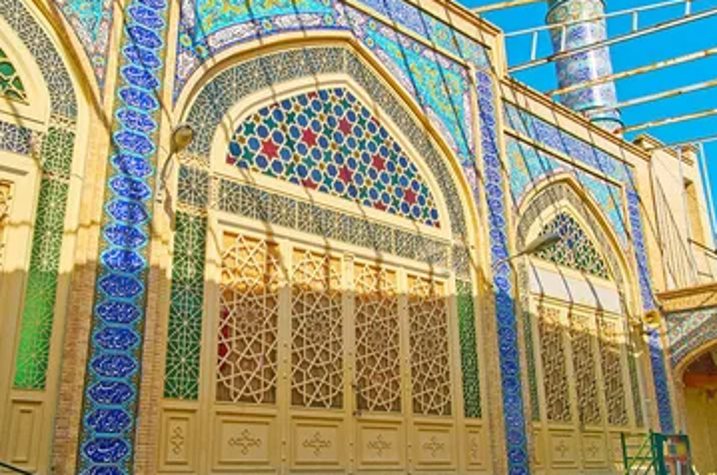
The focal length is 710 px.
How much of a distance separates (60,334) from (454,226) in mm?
5251

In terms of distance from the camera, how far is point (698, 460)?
1251 centimetres

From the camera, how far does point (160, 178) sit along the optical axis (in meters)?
5.87

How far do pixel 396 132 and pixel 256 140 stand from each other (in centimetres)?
218

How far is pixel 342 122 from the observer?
798 centimetres

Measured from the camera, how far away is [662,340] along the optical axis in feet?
39.7

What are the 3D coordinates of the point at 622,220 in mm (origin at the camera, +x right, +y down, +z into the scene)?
(4349, -282, 12383)

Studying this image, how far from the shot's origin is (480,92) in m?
9.94

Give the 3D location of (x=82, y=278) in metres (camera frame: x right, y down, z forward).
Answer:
(-2.08, 0.31, 5.15)

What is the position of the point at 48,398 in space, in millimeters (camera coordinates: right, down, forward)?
(-2226, 1158, 4874)

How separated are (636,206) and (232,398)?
9.22m

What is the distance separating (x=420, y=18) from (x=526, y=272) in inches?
143

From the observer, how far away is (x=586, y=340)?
10624 millimetres

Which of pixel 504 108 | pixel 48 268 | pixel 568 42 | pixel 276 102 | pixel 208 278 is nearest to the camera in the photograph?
pixel 48 268

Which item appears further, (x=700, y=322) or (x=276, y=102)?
(x=700, y=322)

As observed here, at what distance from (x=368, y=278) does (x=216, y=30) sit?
297cm

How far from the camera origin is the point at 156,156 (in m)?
5.90

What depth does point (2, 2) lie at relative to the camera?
532 centimetres

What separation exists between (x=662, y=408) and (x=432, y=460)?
18.2 ft

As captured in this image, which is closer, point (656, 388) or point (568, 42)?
point (656, 388)

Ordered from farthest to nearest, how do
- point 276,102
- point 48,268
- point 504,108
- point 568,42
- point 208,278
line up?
point 568,42 > point 504,108 > point 276,102 > point 208,278 > point 48,268

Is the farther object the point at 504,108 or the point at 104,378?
the point at 504,108

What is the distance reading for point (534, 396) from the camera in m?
9.25
